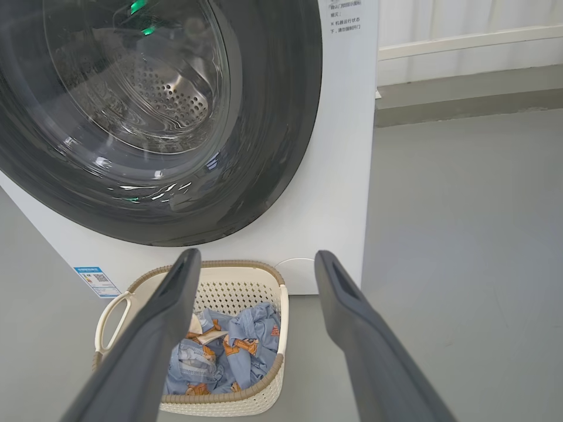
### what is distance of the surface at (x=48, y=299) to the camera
Approximately 26.3 inches.

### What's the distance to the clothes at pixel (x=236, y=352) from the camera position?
About 16.6 inches.

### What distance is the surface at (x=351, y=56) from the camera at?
Around 12.3 inches.

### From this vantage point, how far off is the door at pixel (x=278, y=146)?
12.9 inches from the camera.

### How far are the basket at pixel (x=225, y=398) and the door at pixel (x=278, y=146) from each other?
That's roughly 12.0 inches.

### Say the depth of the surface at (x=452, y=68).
The depth is 47.1 inches.

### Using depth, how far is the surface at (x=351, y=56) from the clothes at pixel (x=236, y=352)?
Somewhere around 16.1 inches.

